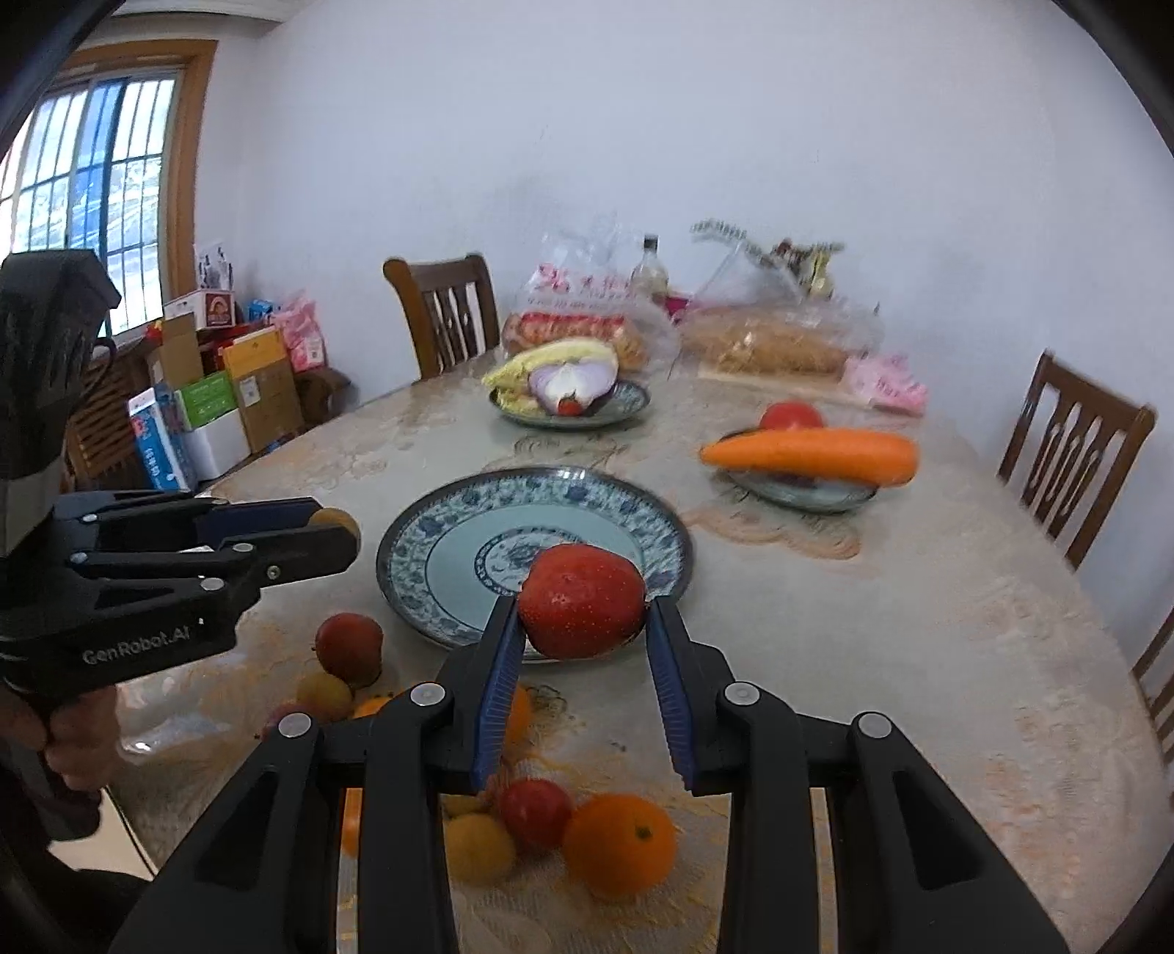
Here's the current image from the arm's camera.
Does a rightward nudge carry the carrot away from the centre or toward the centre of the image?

away from the centre

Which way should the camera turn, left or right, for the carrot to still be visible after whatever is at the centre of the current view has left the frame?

right

